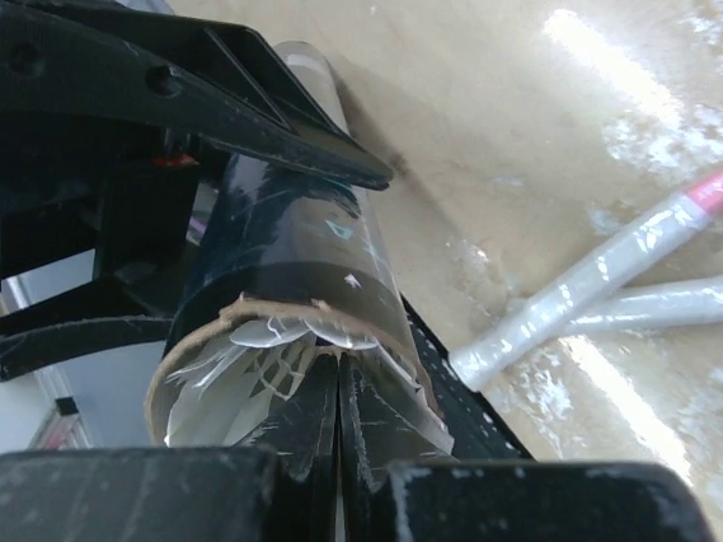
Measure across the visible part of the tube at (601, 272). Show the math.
Physical size ≈ 2.4 cm
Edge pixels: (589, 255), (614, 290)
Size in pixels = √((614 − 589)² + (290 − 255)²) = 43 px
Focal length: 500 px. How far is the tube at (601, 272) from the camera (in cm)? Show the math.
Distance = focal length × physical size ÷ size in pixels = 500 × 2.4 ÷ 43 = 27.9 cm
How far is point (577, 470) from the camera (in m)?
0.033
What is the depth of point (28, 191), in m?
0.150
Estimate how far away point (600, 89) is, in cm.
31.7
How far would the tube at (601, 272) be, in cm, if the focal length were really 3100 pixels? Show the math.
Distance = focal length × physical size ÷ size in pixels = 3100 × 2.4 ÷ 43 = 173.0 cm
